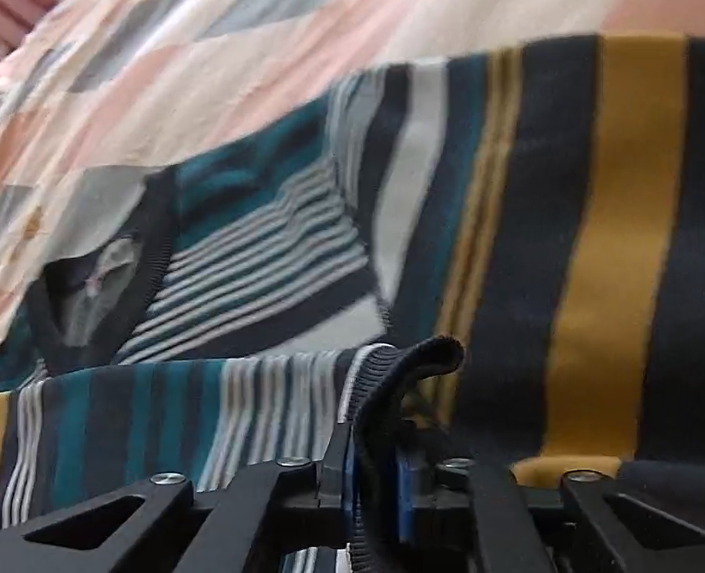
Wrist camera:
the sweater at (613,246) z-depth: 15.3 centimetres
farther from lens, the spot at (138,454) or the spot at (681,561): the spot at (138,454)
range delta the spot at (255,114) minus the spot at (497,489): 26.0 centimetres
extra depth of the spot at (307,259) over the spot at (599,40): 7.7 centimetres
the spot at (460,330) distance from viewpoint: 17.8 centimetres
